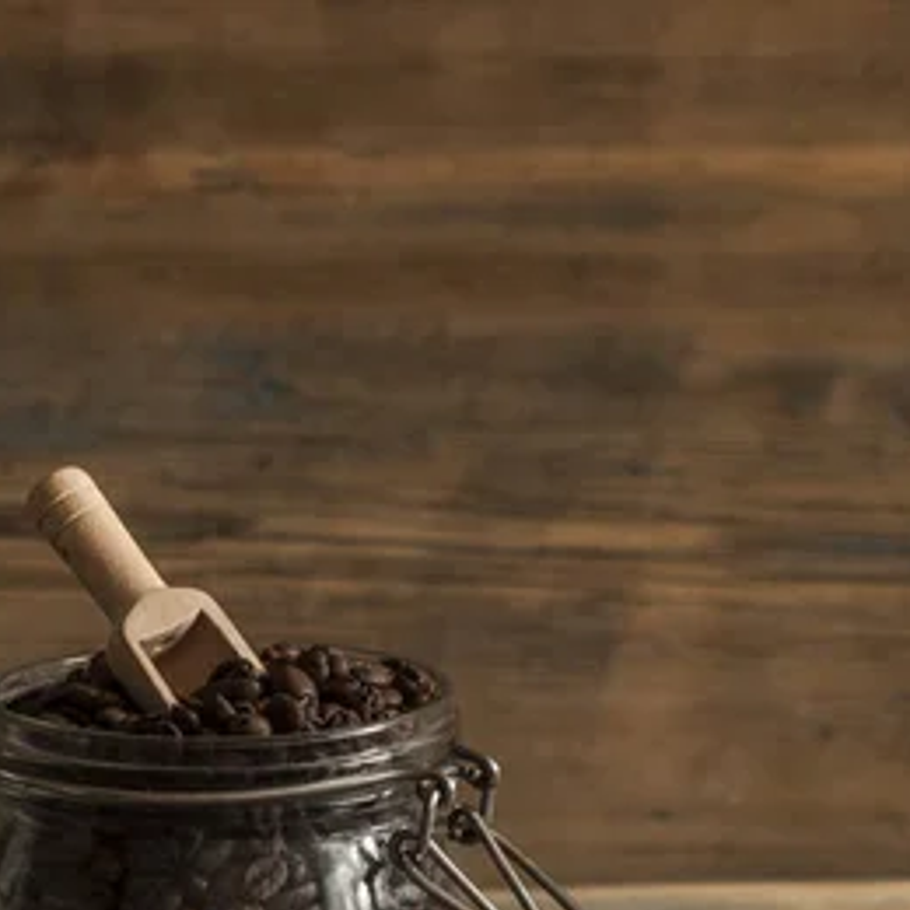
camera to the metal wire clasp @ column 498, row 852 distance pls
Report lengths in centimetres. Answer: approximately 87.5 centimetres
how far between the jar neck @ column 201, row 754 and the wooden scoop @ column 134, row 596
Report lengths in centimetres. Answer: approximately 4.9 centimetres
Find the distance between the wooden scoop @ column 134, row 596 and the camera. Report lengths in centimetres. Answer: approximately 87.6 centimetres
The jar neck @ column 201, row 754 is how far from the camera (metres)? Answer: approximately 0.842 metres
